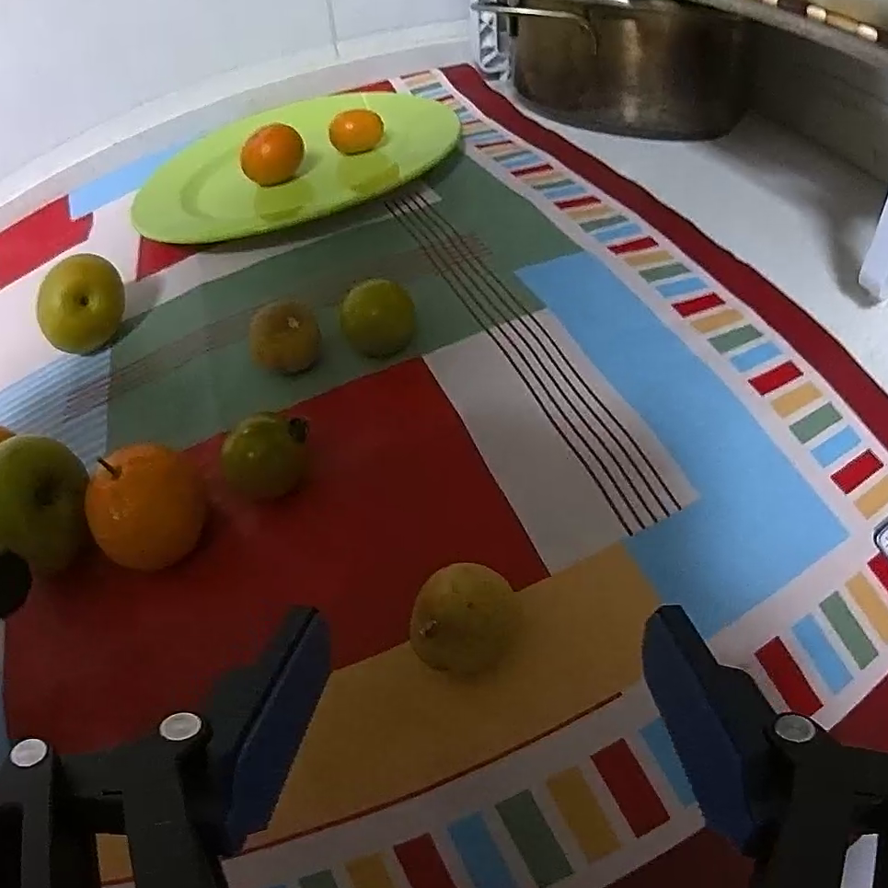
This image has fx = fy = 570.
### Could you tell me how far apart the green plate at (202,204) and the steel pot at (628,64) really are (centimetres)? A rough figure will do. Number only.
29

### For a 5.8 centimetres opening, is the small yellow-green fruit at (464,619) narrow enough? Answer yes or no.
Yes.

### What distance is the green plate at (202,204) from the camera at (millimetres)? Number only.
302

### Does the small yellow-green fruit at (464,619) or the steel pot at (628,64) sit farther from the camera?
steel pot

